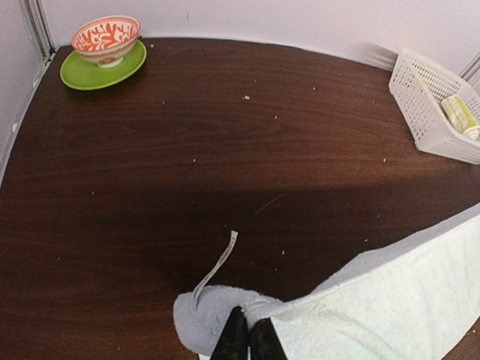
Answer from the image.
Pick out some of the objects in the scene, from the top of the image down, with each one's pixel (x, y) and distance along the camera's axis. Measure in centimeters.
orange patterned bowl: [105, 41], 34.6 cm
green plate: [77, 73], 32.0 cm
white plastic basket: [418, 83], 37.3 cm

